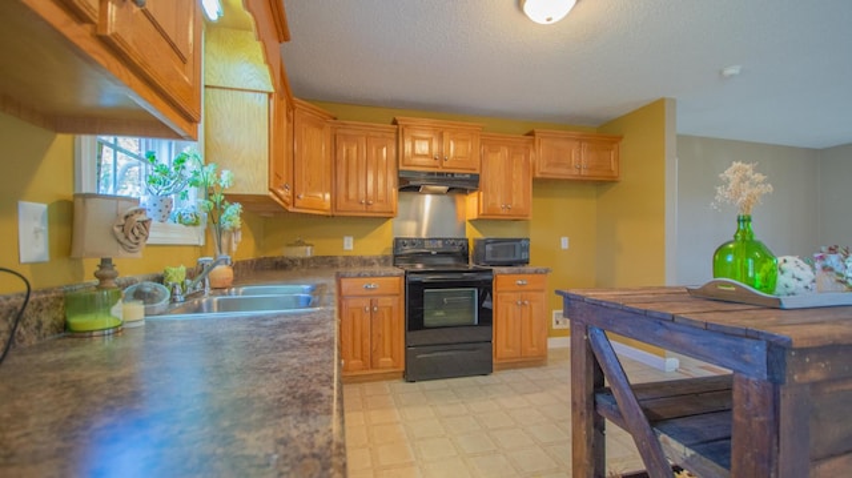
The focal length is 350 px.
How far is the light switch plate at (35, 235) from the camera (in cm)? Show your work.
Opposite edges: (31, 201), (32, 263)
Real size ≈ 14.4 cm
Apparent size = sqrt((32 - 31)^2 + (263 - 201)^2) = 62 px
Depth = focal length * real size / apparent size = 350 * 14.4 / 62 = 81.3 cm
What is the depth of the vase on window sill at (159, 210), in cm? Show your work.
Opposite edges: (142, 204), (173, 204)
Real size ≈ 11.5 cm
Apparent size = 173 - 142 = 31 px
Depth = focal length * real size / apparent size = 350 * 11.5 / 31 = 129.8 cm
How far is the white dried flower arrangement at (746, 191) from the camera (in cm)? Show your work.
Opposite edges: (715, 188), (773, 188)
Real size ≈ 19.7 cm
Apparent size = 773 - 715 = 58 px
Depth = focal length * real size / apparent size = 350 * 19.7 / 58 = 118.9 cm
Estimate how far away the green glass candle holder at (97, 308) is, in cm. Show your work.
Opposite edges: (64, 311), (122, 311)
Real size ≈ 14.2 cm
Apparent size = 122 - 64 = 58 px
Depth = focal length * real size / apparent size = 350 * 14.2 / 58 = 85.7 cm
